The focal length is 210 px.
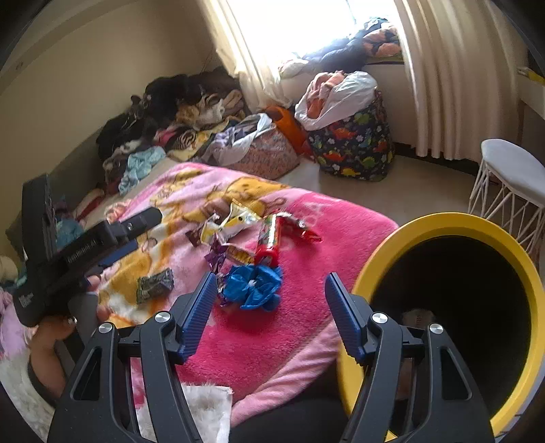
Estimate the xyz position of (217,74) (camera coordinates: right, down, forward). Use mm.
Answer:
(-509, -1408, 1549)

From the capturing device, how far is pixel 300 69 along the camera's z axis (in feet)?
4.211

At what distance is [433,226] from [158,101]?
1893mm

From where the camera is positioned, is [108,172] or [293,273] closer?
[293,273]

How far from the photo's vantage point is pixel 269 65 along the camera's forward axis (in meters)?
1.314

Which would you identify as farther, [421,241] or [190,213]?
[190,213]

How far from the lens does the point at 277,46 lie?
134.7 cm

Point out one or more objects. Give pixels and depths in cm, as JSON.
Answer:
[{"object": "dark wrapper", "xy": [155, 284], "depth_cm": 28.7}, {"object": "crumpled blue wrapper", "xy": [254, 286], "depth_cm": 23.7}]

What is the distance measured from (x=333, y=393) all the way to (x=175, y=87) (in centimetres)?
194.3

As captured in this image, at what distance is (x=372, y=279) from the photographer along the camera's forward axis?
171mm

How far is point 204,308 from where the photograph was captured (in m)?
0.100

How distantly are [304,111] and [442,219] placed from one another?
3.445ft

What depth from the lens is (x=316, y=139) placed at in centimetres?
112.4

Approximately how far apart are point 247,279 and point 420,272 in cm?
21.7

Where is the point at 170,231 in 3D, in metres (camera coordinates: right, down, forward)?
(-0.224, 0.018, 0.423)

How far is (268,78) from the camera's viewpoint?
1380 millimetres

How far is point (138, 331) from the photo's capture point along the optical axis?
2.66 inches

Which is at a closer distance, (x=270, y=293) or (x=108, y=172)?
(x=270, y=293)
